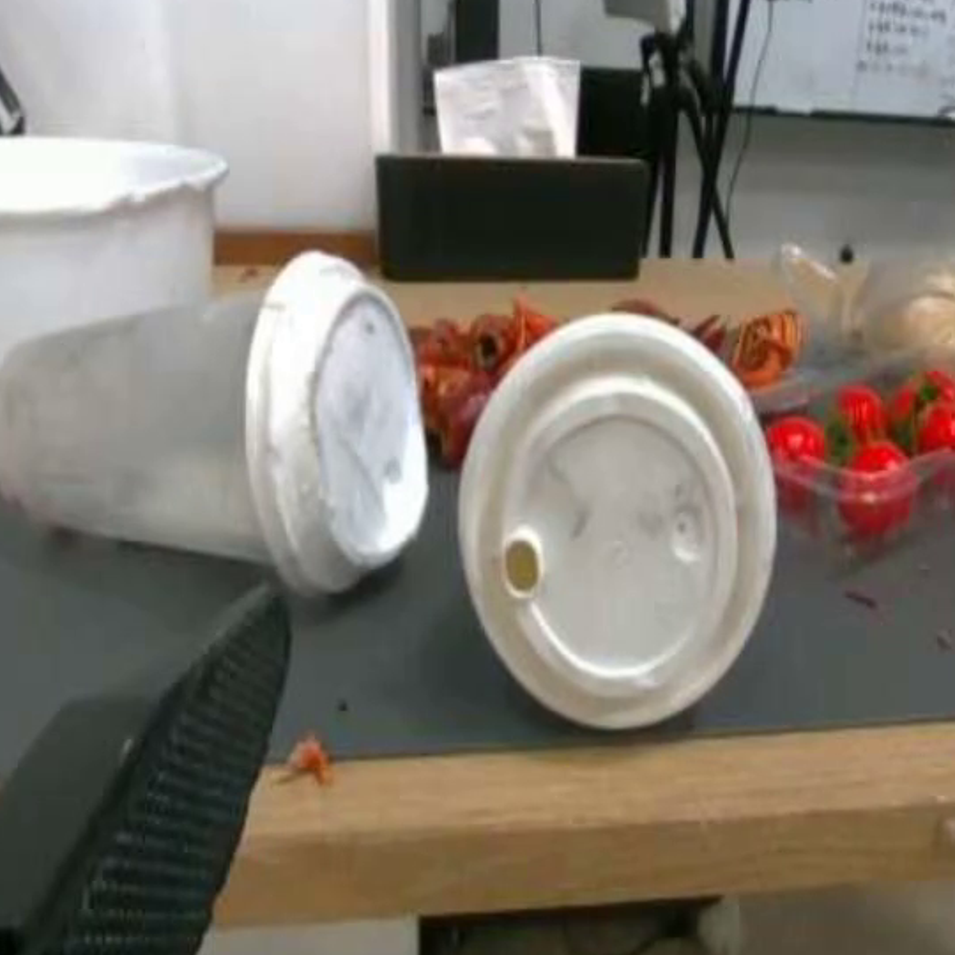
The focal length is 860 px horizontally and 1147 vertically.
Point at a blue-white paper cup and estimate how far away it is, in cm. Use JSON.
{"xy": [618, 522], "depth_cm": 23.3}
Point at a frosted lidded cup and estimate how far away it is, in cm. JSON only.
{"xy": [165, 428], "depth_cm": 28.2}
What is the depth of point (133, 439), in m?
0.290
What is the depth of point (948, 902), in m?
1.295
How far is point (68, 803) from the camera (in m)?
0.081
